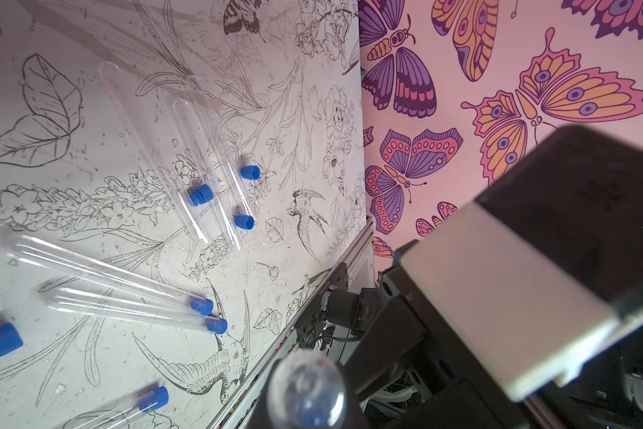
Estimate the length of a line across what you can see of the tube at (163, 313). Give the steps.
Real size: about 15.2 cm
Endpoints: (46, 297), (227, 323)
Size in pixels = sqrt((227 - 46)^2 + (323 - 297)^2) = 183 px
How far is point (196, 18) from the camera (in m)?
0.241
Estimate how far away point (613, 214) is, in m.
0.046
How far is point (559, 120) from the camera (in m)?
0.475
